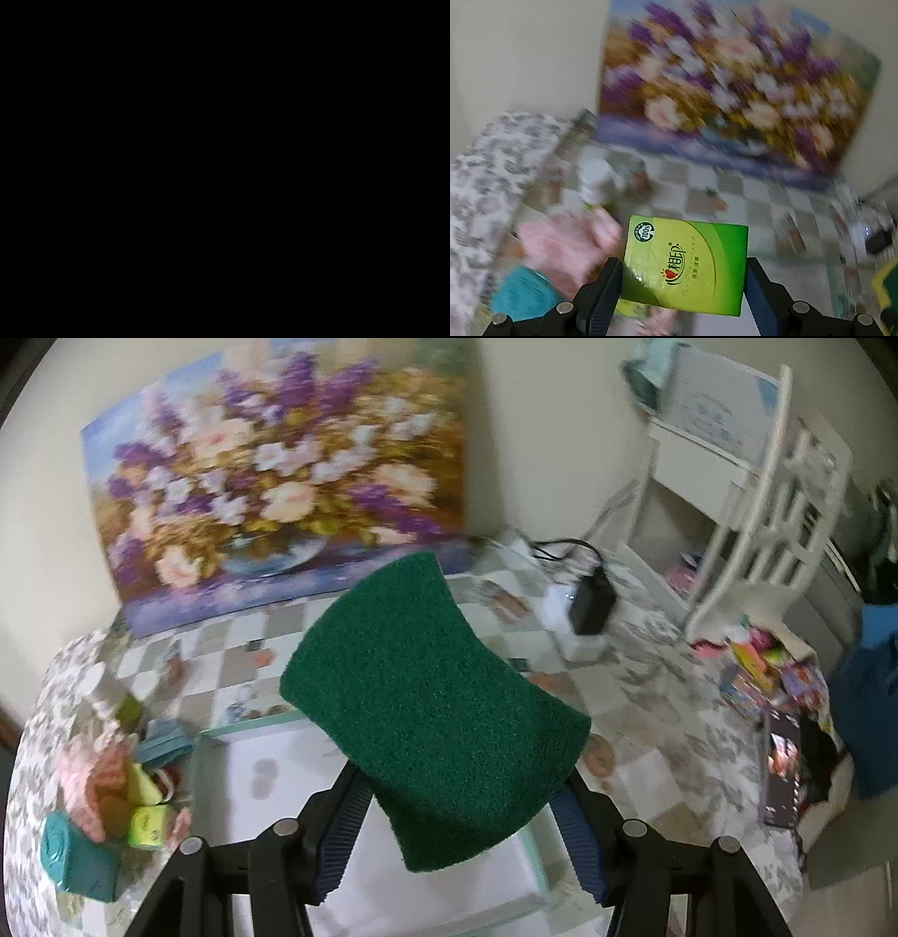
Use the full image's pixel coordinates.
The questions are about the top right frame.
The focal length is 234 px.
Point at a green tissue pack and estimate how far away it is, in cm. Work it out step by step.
Position in the image: (687, 266)
Endpoints: (680, 310), (689, 221)
Apparent span = sqrt((689 - 680)^2 + (310 - 221)^2) = 89 px
Actual span ≈ 4.2 cm
Depth = focal length * actual span / apparent span = 234 * 4.2 / 89 = 11.0 cm
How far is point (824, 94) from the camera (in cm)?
38.8
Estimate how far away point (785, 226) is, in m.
0.452
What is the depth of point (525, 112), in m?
0.531
